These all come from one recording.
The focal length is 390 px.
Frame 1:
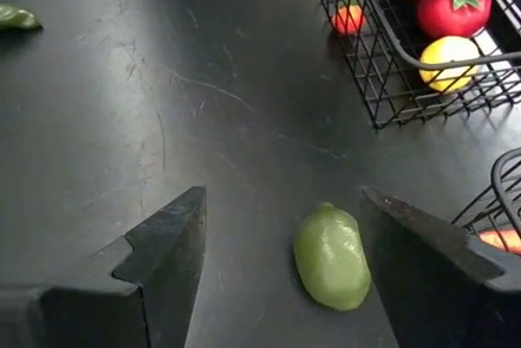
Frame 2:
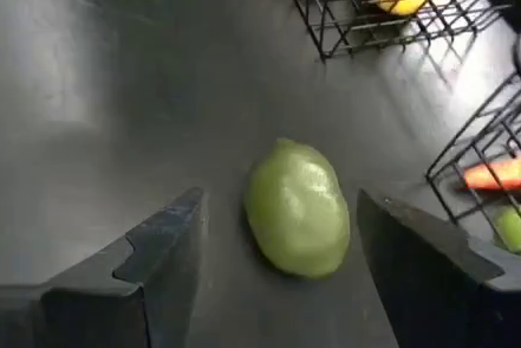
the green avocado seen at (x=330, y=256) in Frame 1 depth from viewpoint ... 27.0 cm
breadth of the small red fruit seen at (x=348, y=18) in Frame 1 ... 3.3 cm
